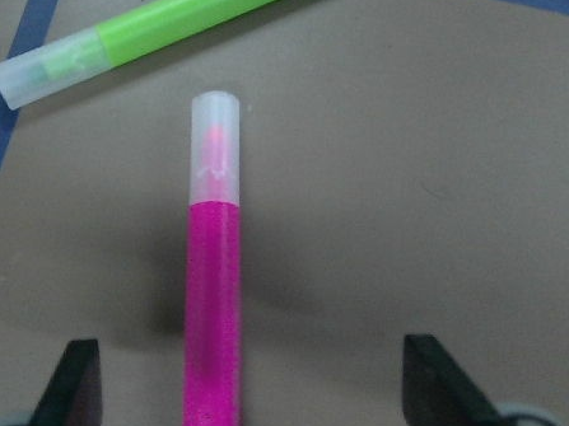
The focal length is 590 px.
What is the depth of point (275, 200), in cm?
18.8
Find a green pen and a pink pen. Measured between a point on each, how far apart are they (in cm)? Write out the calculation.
Green pen: at (119, 40), depth ≈ 19.0 cm
Pink pen: at (211, 271), depth ≈ 16.9 cm
Difference across the image ≈ 7.6 cm
Depth difference = 19.0 − 16.9 = 2.1 cm
Distance = √(difference across the image² + depth difference²) = √(7.6² + 2.1²) = 7.9 cm
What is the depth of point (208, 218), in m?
0.174
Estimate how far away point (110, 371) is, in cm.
17.0
